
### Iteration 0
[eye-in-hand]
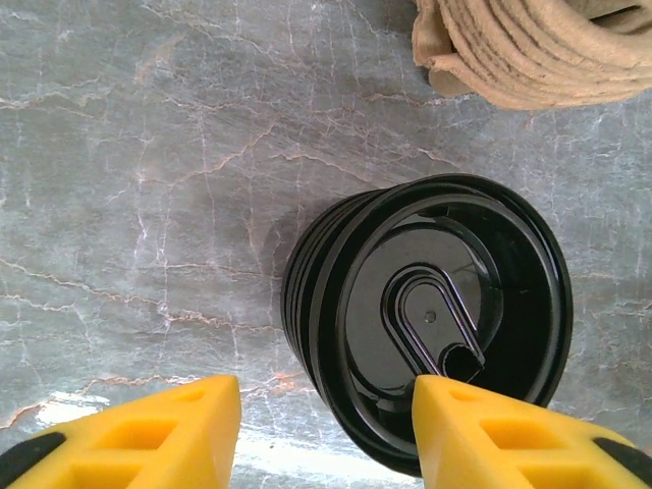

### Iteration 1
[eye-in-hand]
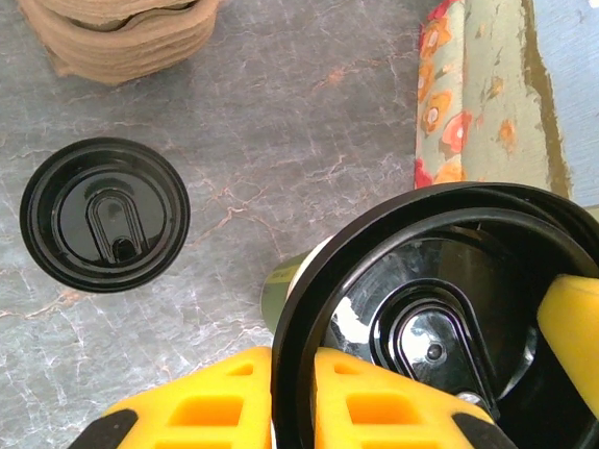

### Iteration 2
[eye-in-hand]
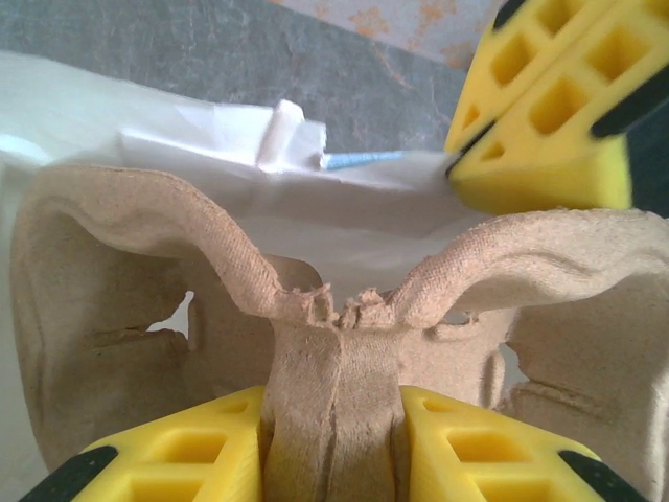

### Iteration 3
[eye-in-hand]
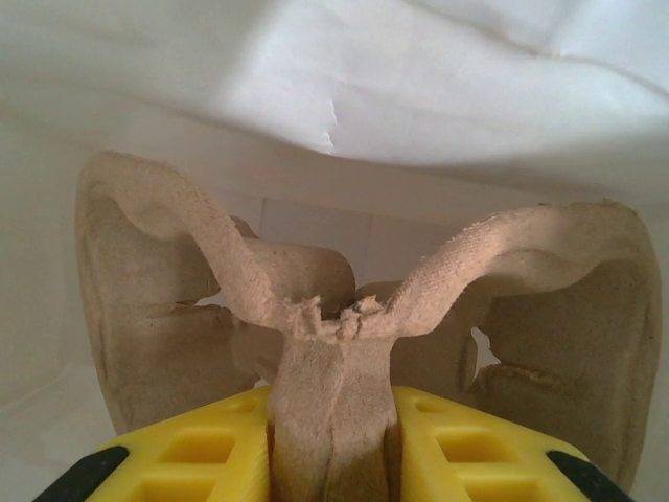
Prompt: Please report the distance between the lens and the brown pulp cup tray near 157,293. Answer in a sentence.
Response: I'd say 11.7cm.

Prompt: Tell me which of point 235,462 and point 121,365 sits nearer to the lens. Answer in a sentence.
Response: I'd say point 235,462.

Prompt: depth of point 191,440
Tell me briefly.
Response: About 7.1cm.

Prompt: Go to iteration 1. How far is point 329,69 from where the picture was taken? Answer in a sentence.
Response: It's about 35.6cm away.

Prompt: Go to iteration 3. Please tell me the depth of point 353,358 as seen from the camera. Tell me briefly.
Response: Close to 6.8cm.

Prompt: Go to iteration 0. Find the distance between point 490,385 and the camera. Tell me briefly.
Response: About 13.8cm.

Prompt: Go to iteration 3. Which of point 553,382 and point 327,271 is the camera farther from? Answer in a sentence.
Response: That would be point 553,382.

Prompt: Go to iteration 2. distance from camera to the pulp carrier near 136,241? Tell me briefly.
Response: About 8.9cm from the camera.

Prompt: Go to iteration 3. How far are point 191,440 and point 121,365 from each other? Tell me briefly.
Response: Around 5.7cm.

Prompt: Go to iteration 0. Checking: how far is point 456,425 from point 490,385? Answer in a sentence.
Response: My estimate is 8.1cm.

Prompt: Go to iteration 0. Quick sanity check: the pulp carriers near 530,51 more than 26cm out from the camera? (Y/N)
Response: N

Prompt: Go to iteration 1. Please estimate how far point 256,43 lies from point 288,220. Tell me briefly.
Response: Around 14.9cm.

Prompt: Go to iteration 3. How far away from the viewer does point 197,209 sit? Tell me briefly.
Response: Maybe 7.1cm.

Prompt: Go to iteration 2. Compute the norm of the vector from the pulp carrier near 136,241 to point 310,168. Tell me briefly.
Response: About 4.2cm.

